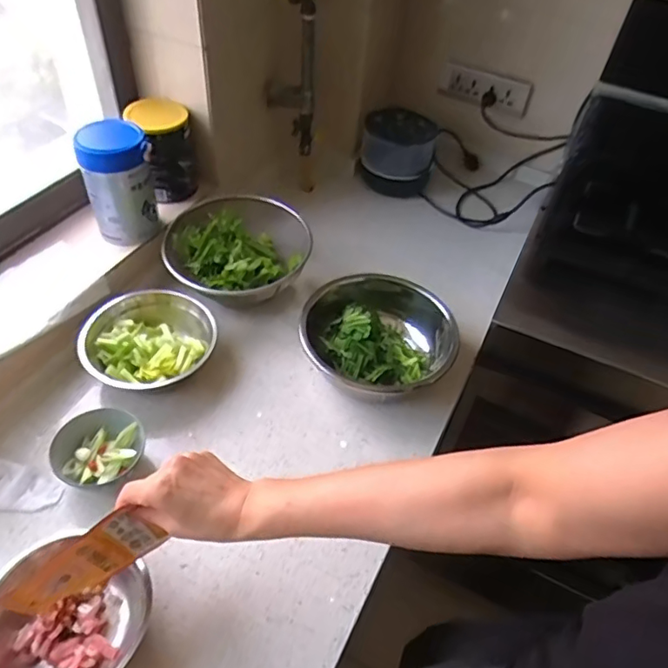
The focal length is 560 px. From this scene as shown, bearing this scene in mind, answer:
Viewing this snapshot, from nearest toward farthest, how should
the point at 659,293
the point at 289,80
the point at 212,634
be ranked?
the point at 212,634 < the point at 659,293 < the point at 289,80

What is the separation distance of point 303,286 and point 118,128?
38.7cm

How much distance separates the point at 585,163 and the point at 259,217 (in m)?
0.680

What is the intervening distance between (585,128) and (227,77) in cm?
76.2

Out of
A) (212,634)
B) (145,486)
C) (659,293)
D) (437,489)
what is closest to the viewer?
(437,489)

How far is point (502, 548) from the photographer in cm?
41.3

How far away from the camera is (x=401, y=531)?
0.437 metres

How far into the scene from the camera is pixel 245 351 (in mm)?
872

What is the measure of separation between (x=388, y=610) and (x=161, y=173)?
3.667 ft

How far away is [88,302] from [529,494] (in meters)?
0.696

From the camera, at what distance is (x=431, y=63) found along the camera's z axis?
1275 millimetres

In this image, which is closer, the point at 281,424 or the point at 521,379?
the point at 281,424

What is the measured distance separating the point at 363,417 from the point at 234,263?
334 mm

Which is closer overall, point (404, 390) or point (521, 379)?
point (404, 390)

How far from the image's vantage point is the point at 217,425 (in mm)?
790

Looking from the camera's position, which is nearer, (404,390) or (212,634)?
(212,634)

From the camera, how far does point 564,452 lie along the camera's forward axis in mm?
385

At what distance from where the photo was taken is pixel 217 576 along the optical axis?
639 millimetres

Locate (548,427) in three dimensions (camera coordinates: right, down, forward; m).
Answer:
(0.393, 0.172, 1.022)

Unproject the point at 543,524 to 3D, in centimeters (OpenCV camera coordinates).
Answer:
(14.4, 13.1, 38.3)

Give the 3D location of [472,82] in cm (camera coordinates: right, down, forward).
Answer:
(33.0, -60.0, 132.6)

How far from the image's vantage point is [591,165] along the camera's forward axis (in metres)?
1.137

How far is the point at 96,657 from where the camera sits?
57.5 centimetres
